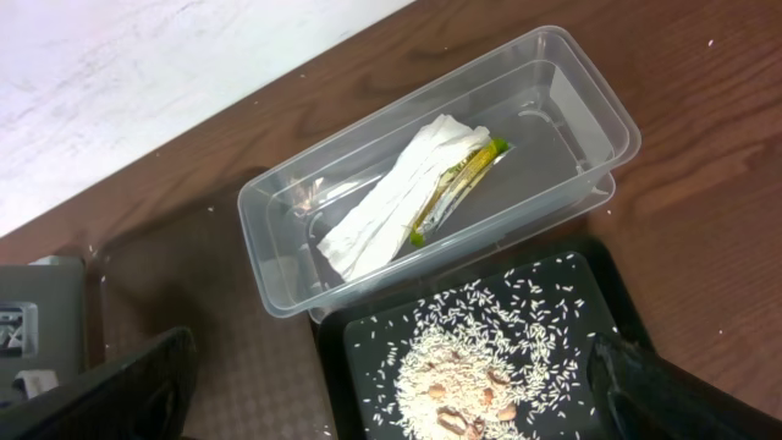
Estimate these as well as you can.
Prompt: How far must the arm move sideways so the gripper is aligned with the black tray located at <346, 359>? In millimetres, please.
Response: 43 mm to the left or so.

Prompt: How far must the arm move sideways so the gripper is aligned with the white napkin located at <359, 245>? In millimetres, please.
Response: 30 mm to the left or so.

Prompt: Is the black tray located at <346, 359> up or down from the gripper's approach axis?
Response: Shift down.

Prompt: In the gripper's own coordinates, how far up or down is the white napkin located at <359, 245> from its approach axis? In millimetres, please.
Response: Go 123 mm down.

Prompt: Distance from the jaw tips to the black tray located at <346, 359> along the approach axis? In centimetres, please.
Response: About 23.4 cm.

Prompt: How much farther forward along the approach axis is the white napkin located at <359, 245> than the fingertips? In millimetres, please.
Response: Roughly 288 mm.

